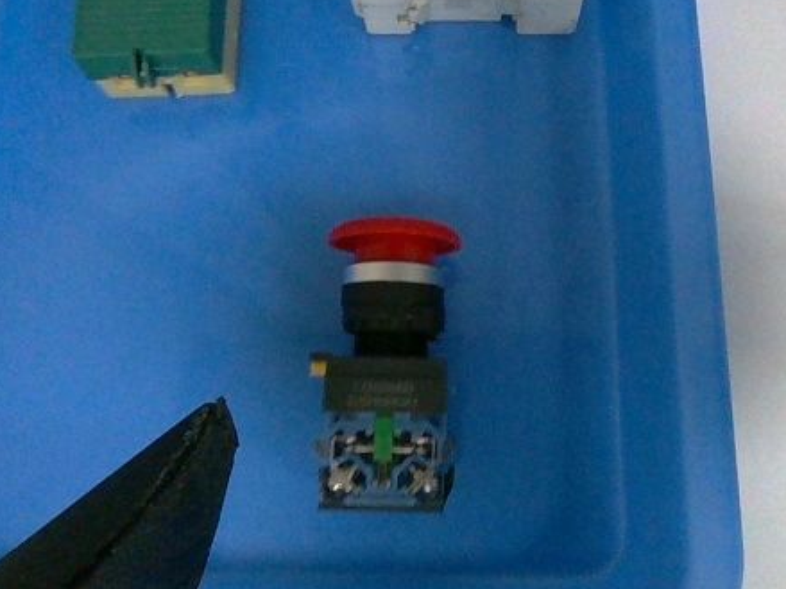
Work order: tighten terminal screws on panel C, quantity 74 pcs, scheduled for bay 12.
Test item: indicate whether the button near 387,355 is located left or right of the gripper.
left
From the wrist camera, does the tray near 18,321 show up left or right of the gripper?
left
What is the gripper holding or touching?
The gripper does not appear to be holding or touching any object.
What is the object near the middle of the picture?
It is a red mushroom-head push button, like an emergency stop, with a contact block attached.
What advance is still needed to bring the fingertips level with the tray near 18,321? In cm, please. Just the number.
10.6
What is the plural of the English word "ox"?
Oxen
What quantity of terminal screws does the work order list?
74 pcs
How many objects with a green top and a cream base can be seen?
There is one object with a green top and a cream base.
